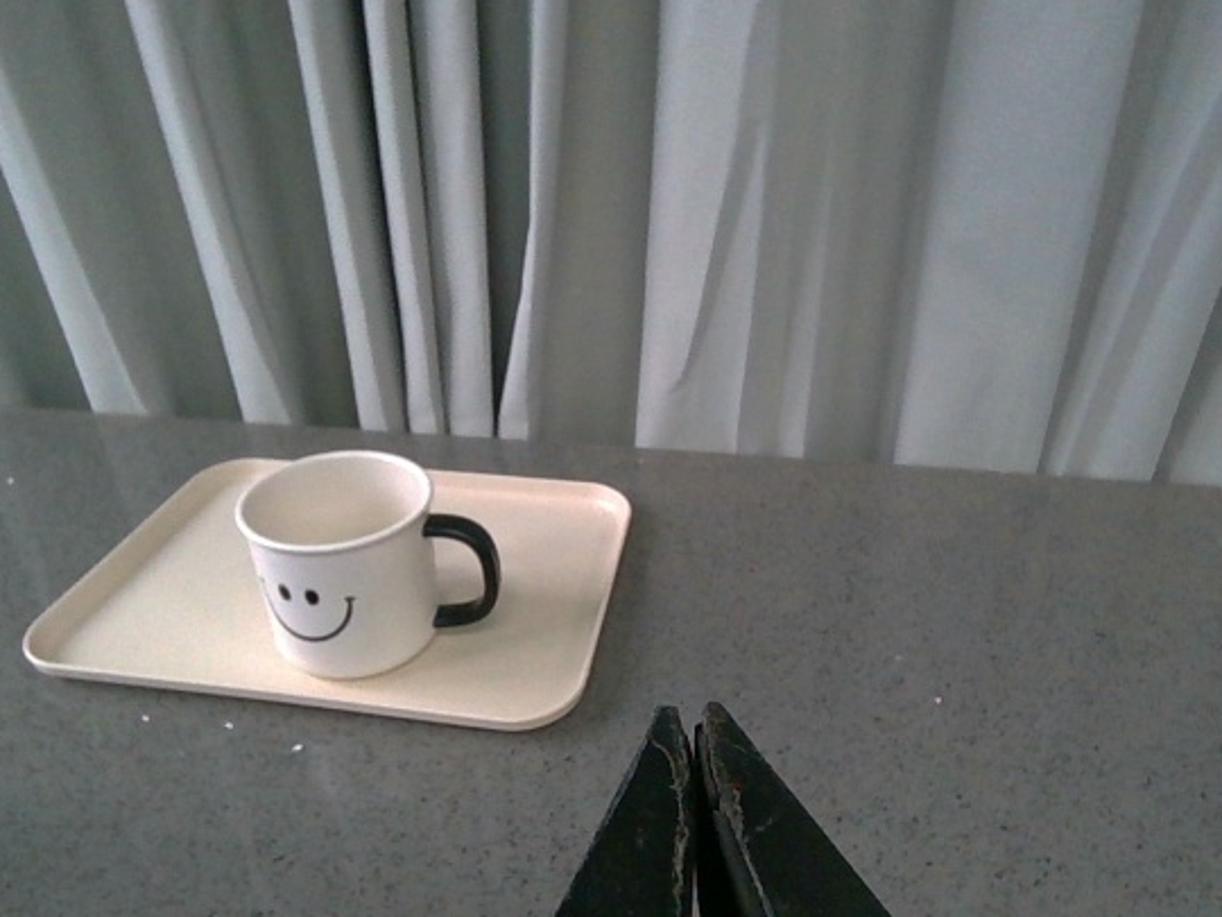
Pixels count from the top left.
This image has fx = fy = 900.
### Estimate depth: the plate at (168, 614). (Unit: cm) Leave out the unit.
51.6

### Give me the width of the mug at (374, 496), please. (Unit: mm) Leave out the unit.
106

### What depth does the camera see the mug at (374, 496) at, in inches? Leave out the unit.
19.4

